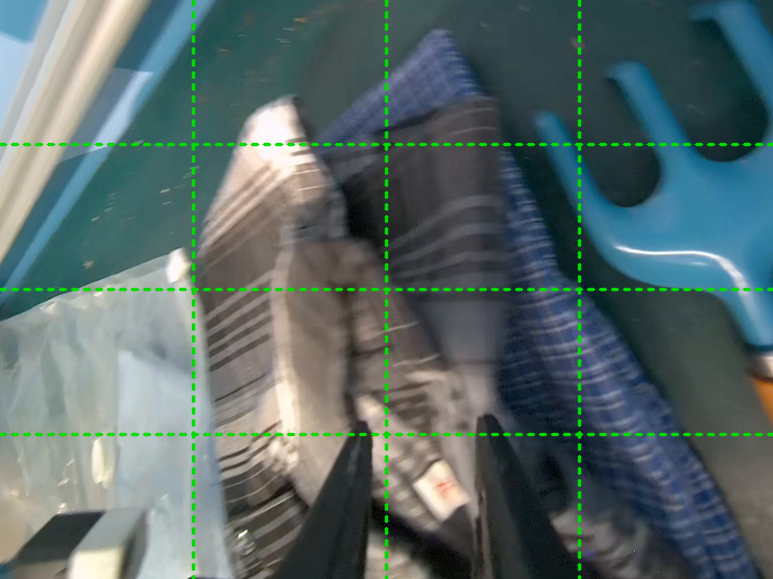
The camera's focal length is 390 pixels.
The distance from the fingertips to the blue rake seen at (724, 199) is 0.120 meters.
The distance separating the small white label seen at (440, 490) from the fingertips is 0.050 meters.
